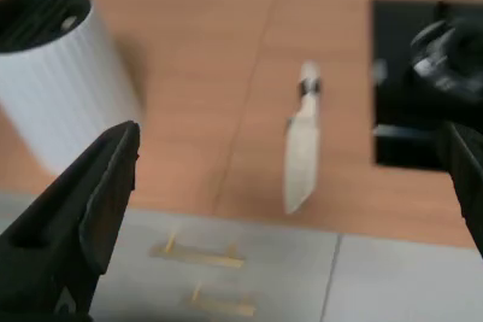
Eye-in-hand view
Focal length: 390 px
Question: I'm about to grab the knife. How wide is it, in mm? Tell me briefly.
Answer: About 40 millimeters, judging by the image.

